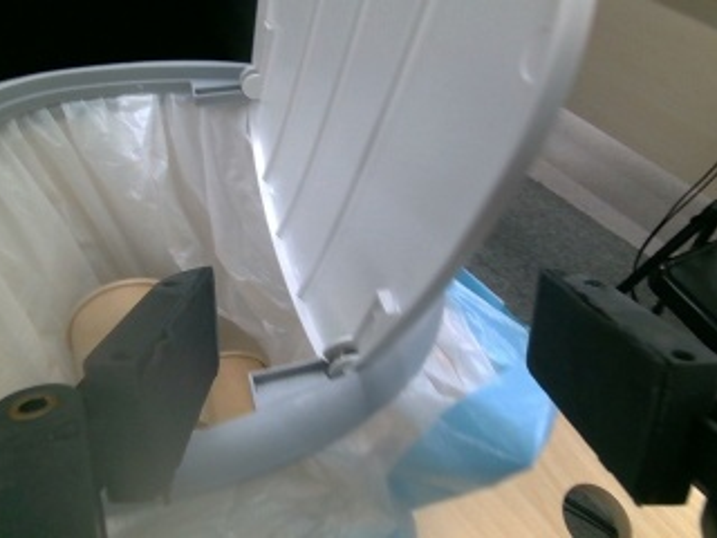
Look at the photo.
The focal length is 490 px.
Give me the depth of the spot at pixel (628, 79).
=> 1.42 m.
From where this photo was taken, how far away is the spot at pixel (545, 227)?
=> 1.57 m.
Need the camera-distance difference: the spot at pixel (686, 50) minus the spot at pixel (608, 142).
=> -0.49 m.
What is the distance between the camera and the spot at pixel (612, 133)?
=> 1.53 m.
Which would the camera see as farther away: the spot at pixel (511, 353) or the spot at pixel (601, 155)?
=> The spot at pixel (601, 155).
